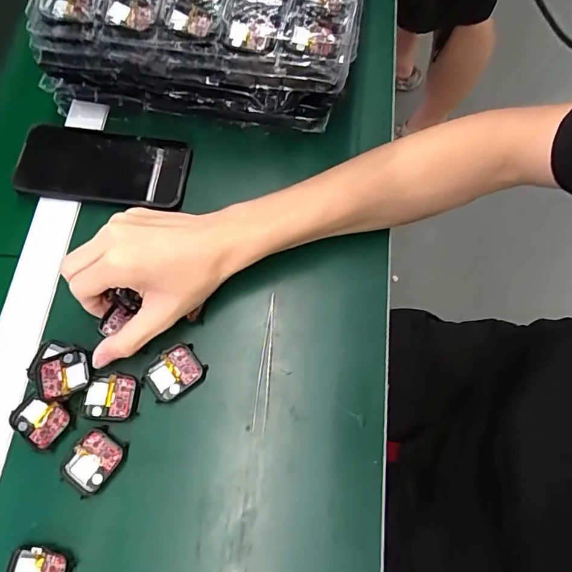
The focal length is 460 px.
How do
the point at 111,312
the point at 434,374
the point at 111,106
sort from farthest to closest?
the point at 434,374, the point at 111,106, the point at 111,312

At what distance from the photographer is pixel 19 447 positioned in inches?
14.16

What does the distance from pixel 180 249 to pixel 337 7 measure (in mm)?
251

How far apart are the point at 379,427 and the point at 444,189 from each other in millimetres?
206

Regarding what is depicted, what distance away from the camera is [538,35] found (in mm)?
947

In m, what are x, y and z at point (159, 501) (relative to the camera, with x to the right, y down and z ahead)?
(-0.096, 0.164, 0.354)

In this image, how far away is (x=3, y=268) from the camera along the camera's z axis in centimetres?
74.3

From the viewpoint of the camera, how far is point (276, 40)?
1.250ft

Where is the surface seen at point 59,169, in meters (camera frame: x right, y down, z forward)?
(-0.222, -0.114, 0.455)

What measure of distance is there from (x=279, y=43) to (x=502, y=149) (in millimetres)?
201

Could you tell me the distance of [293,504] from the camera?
355 mm

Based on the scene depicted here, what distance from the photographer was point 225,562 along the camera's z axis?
1.133 ft

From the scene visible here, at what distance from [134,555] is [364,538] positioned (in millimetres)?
171

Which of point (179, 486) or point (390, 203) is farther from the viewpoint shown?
point (390, 203)

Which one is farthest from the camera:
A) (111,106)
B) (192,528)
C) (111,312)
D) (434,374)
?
(434,374)

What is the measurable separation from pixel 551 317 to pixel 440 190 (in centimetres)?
29.9

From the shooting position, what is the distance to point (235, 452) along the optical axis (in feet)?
1.21

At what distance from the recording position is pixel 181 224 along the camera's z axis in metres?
0.38

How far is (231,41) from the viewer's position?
397mm

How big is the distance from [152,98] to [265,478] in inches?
14.17

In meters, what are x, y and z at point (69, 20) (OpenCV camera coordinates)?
(-0.187, -0.230, 0.402)

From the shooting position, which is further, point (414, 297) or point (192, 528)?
point (414, 297)

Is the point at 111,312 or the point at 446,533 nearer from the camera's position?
the point at 111,312
